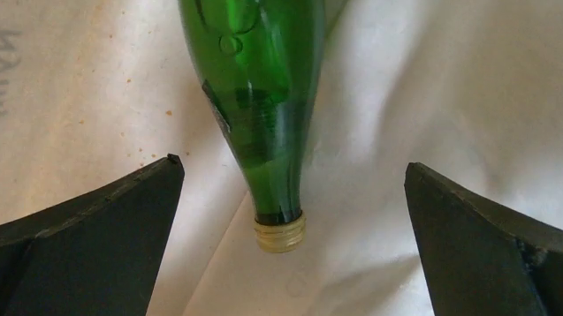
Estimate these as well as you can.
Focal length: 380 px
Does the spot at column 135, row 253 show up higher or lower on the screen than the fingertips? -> lower
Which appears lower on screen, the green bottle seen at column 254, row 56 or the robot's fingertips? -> the robot's fingertips
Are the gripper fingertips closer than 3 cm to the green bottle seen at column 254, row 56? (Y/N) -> N
